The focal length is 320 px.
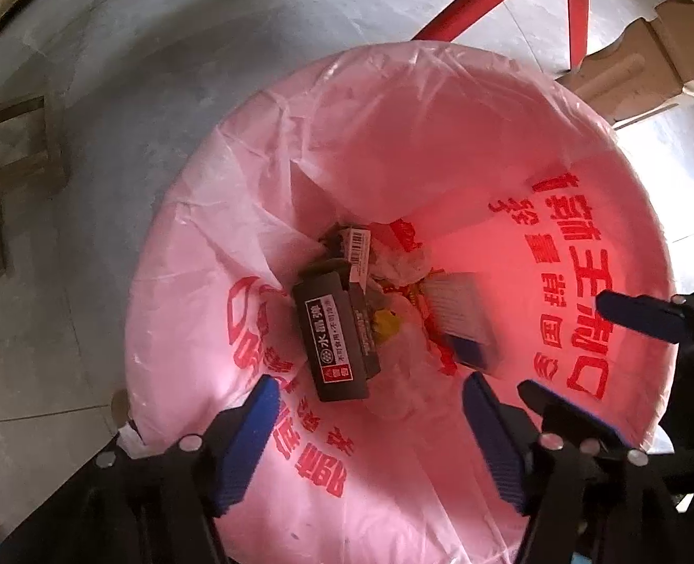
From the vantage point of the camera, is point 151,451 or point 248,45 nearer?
point 151,451

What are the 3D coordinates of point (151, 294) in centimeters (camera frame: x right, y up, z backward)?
(-6.2, -0.3, -8.9)

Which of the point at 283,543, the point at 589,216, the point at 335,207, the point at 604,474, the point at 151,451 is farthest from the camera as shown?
the point at 335,207

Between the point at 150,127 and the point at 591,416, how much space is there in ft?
1.723

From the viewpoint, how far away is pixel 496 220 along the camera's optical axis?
0.209 meters

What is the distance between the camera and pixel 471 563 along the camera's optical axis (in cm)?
11.5

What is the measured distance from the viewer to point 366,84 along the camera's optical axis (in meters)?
0.097

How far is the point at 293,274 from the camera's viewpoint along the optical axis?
23.6cm

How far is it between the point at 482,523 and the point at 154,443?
0.183 metres

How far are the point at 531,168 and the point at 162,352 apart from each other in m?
0.185

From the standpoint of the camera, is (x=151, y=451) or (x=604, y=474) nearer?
(x=604, y=474)

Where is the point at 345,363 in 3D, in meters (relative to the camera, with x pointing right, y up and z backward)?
(-0.002, -0.063, -0.246)

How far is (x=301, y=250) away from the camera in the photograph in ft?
0.703

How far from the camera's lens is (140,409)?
8.7 centimetres

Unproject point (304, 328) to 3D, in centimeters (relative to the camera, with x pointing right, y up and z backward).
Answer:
(-3.5, -3.7, -25.8)

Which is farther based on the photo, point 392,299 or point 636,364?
point 392,299

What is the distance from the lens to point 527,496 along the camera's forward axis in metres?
0.057

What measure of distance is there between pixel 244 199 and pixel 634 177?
17.3cm

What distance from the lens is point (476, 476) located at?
0.591 ft

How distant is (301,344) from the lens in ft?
0.849

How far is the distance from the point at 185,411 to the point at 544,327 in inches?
9.22

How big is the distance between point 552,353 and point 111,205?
526 millimetres

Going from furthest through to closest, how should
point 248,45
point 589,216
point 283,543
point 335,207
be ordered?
point 248,45, point 335,207, point 589,216, point 283,543
